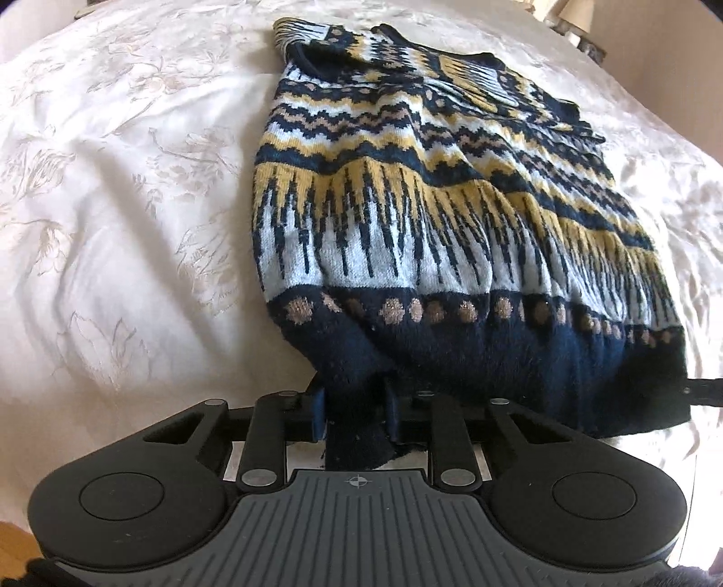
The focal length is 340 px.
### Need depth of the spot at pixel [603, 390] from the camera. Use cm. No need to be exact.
18 centimeters.

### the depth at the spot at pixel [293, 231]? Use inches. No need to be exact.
6 inches.

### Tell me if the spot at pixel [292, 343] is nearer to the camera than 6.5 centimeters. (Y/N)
N.

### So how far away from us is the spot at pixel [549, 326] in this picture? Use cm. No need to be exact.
17 centimeters.

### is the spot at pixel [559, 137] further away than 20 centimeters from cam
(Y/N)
Y.

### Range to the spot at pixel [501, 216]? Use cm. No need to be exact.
20 centimeters.

